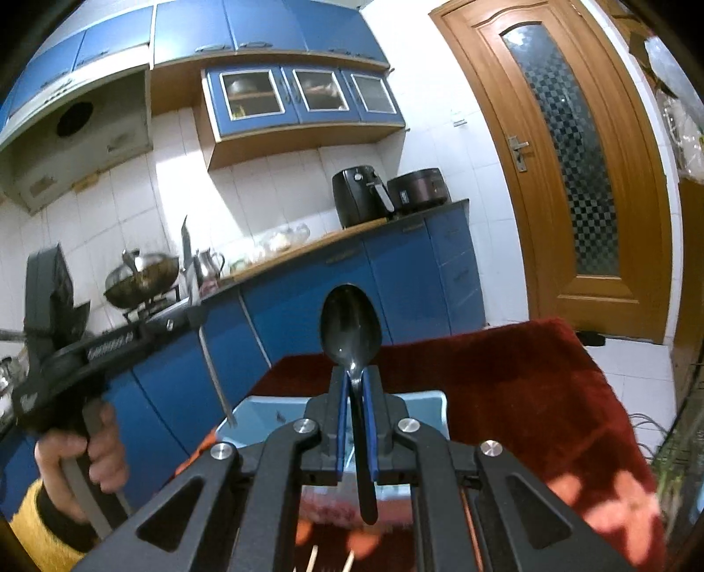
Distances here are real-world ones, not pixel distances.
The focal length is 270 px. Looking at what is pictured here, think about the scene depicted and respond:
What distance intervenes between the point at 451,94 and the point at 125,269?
1631mm

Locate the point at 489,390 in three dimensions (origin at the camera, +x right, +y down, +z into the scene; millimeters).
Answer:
(167, 103, 287)

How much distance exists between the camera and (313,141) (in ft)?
3.96

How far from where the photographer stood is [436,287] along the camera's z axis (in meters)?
1.20

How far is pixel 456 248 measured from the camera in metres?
1.29

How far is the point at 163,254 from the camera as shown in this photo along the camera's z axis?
2.320 ft

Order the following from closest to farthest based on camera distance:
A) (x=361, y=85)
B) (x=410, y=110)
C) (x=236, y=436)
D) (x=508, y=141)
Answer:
1. (x=236, y=436)
2. (x=508, y=141)
3. (x=361, y=85)
4. (x=410, y=110)

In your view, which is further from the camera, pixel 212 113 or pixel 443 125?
pixel 443 125

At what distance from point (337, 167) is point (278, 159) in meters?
0.36

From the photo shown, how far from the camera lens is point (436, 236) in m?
1.19

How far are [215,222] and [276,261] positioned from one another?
0.59 metres

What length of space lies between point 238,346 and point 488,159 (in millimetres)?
1375

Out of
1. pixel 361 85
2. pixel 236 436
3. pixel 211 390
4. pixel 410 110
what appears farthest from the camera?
pixel 410 110

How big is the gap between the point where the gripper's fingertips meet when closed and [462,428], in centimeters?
19.4

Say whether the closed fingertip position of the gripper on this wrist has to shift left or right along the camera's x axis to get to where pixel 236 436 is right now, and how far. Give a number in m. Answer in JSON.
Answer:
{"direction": "left", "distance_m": 0.113}

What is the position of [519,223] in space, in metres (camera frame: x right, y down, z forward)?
(0.838, -0.411, 1.126)

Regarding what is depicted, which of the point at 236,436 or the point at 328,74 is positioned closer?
the point at 236,436

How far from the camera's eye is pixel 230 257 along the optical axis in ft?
3.71

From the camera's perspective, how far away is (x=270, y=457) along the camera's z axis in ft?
0.21

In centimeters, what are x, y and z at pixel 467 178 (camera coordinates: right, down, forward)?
(61.2, -68.0, 123.8)

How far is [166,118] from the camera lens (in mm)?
841

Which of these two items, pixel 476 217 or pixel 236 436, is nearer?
pixel 236 436

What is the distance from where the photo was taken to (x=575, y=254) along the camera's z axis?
95.3 centimetres

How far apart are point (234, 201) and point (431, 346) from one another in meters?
1.12

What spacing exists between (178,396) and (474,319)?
4.785 feet

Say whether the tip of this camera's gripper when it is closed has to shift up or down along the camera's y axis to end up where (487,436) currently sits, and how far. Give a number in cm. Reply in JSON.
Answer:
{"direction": "down", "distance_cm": 9.7}

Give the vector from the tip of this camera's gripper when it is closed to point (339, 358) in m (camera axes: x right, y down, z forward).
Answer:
(-0.007, -0.012, -0.004)
